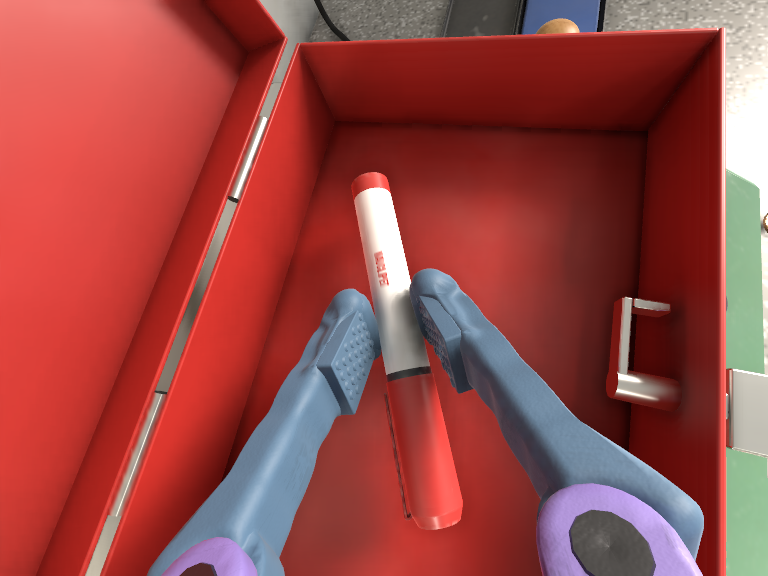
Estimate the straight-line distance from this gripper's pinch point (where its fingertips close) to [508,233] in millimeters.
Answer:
71

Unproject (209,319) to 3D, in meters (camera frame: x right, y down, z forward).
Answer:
(-0.070, 0.013, 0.136)

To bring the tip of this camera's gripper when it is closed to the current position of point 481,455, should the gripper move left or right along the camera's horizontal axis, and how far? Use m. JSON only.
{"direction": "right", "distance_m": 0.036}

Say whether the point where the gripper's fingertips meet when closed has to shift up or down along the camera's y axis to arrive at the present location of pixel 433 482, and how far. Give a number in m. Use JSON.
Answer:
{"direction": "down", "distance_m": 0.053}

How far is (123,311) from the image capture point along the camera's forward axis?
135mm

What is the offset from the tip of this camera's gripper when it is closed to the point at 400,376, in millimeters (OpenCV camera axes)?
(1, 22, -14)

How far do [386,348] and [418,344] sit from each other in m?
0.01

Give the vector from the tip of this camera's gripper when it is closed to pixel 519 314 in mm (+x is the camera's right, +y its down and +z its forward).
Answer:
(56, 3, 17)

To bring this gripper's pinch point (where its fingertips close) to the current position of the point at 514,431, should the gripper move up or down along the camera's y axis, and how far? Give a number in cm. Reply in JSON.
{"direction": "down", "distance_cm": 2.1}

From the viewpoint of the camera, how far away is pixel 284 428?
0.279ft

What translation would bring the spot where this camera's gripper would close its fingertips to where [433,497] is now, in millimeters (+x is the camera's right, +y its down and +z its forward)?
(11, 57, -28)

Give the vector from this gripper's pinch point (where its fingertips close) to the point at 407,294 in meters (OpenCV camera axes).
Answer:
(0.005, -0.007, -0.003)

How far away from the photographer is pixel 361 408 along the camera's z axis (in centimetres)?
15.6

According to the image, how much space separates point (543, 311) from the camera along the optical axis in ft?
0.49

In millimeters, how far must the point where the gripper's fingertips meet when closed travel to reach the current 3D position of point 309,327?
57

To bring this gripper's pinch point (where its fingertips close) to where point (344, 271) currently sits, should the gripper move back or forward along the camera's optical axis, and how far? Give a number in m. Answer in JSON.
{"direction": "forward", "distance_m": 0.042}

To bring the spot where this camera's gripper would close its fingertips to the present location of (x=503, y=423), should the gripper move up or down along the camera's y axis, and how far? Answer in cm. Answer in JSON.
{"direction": "down", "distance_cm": 2.2}

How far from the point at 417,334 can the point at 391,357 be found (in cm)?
1.3

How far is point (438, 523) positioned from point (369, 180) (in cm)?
12.9

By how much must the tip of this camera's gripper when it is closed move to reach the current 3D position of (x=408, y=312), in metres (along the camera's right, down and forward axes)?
(0.005, 0.000, -0.006)
